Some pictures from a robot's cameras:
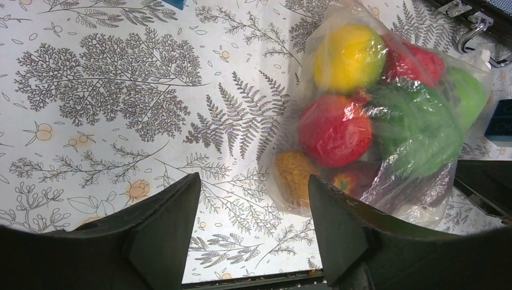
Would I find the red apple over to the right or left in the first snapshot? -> right
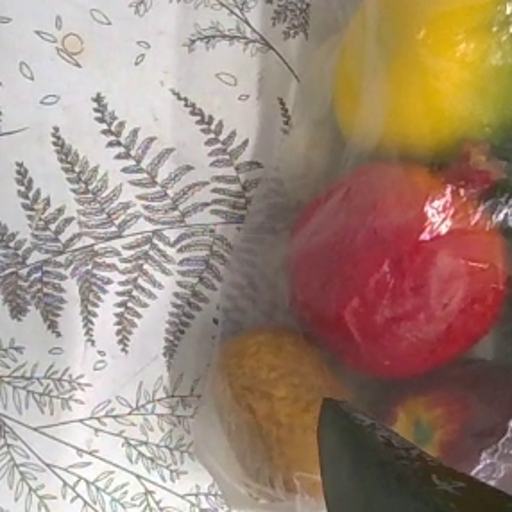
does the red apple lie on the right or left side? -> right
